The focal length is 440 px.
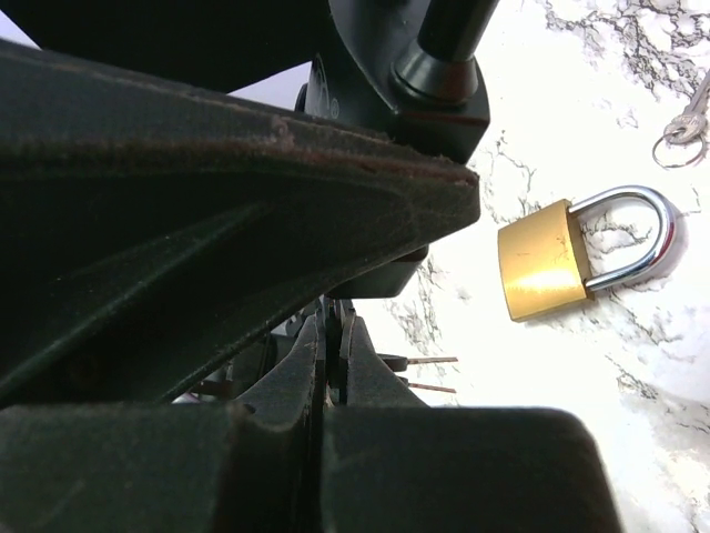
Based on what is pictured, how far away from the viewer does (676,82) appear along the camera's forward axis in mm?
242

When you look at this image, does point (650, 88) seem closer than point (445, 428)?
No

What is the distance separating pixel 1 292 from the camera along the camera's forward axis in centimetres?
5.8

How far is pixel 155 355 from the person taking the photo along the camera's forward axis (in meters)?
0.076

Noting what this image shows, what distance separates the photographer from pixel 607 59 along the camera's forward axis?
0.921ft

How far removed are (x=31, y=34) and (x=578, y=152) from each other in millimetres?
287

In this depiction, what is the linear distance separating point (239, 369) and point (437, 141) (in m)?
0.360

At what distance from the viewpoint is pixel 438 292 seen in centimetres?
35.6

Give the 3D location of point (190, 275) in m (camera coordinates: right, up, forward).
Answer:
(-0.025, -0.001, 0.066)

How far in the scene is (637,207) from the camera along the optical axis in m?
0.242

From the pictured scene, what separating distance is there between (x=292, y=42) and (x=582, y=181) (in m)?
0.234

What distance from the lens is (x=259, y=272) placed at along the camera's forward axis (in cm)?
7.0

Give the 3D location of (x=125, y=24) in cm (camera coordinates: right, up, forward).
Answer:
(-4.9, 5.1, 9.1)

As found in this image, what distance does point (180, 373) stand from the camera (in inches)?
2.98

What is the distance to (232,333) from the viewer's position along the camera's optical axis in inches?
3.02

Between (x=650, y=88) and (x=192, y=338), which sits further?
(x=650, y=88)

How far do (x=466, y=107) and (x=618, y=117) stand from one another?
0.258 m

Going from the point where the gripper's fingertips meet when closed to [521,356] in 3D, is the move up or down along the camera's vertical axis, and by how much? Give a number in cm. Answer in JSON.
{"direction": "down", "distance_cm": 3.7}

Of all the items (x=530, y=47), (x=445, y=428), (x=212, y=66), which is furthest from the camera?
(x=530, y=47)

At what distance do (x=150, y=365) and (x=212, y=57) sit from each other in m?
0.070

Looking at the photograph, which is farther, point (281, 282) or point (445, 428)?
point (281, 282)

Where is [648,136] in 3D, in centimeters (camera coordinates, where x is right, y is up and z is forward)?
(16.7, 7.6, 24.7)

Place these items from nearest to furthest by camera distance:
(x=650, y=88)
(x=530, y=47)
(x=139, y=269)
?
(x=139, y=269)
(x=650, y=88)
(x=530, y=47)

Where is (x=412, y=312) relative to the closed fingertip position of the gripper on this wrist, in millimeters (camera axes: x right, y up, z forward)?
(53, -18, 229)

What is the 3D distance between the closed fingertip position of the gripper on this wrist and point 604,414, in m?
0.169

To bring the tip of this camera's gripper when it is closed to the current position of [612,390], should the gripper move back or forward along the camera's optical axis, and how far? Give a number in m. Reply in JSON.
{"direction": "forward", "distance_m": 0.080}

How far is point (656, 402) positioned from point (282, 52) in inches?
9.01
